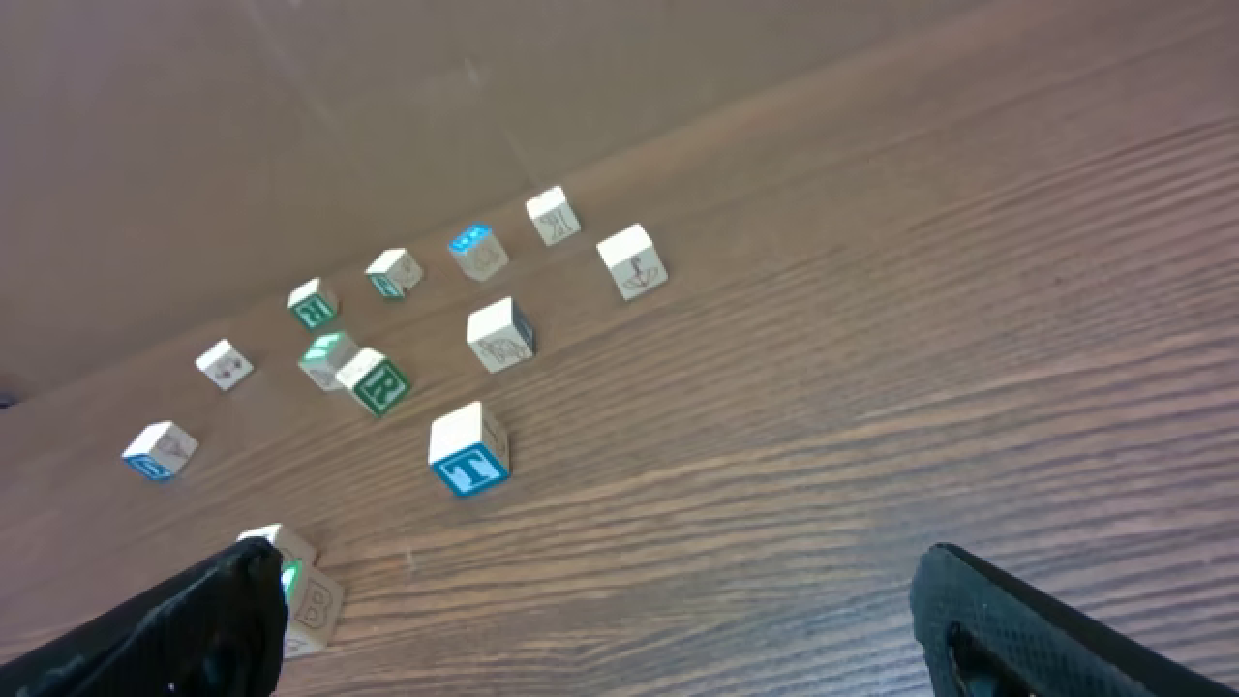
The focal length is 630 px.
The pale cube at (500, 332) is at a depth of 37 centimeters.
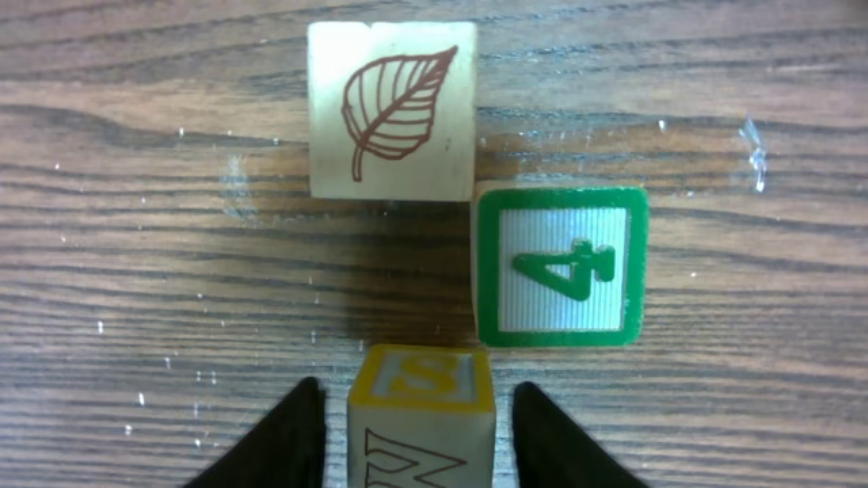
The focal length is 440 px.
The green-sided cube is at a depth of 8 centimeters.
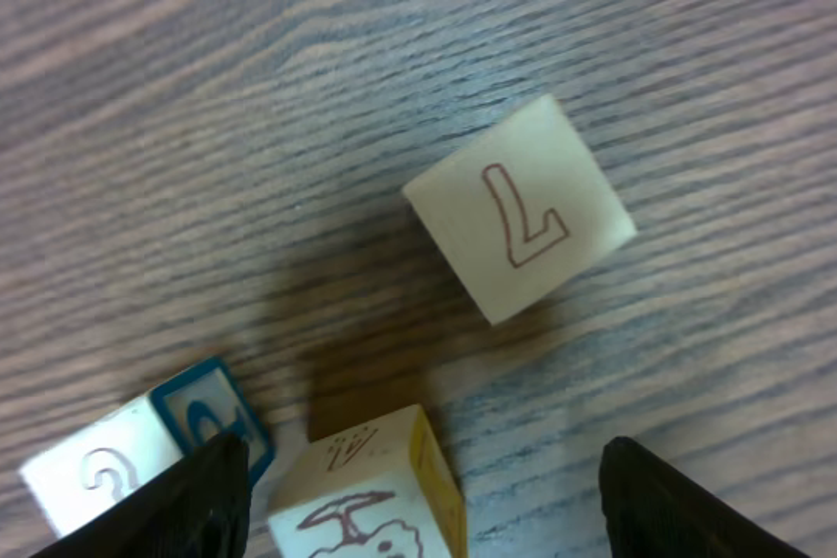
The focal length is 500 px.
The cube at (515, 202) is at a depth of 8 centimeters.
